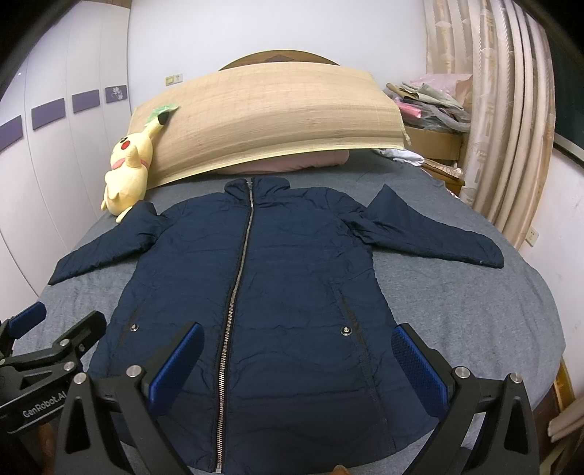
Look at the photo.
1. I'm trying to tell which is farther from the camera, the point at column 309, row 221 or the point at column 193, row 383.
the point at column 309, row 221
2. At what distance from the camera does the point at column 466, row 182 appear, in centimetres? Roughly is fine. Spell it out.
one hundred seven centimetres
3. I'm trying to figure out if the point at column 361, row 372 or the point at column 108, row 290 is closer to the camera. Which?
the point at column 361, row 372
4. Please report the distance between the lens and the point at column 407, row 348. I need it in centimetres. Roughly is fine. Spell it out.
nine centimetres
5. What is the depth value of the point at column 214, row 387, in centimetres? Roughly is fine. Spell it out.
twenty centimetres
